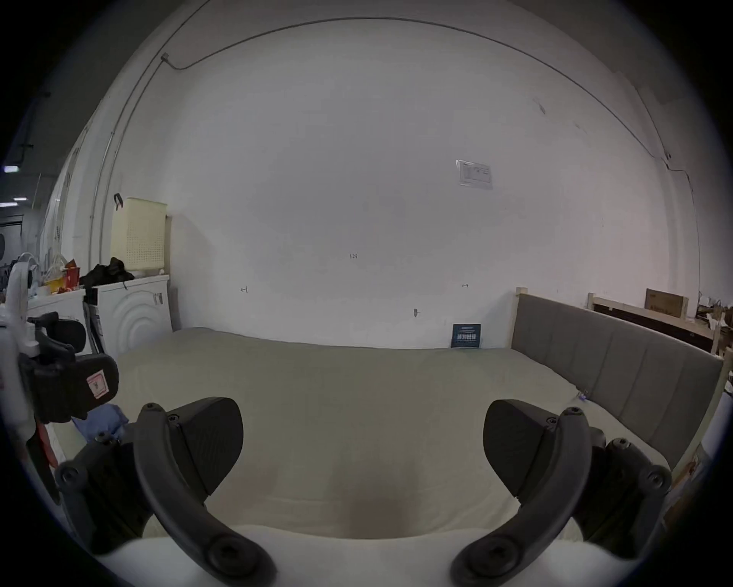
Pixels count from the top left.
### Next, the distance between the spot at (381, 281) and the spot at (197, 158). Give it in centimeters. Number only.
153.8

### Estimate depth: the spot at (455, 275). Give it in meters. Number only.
1.084

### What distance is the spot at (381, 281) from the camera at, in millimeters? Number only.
1097

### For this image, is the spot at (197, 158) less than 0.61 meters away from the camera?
No.

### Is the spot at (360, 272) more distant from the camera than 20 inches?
Yes.

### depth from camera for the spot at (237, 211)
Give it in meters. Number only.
1.062

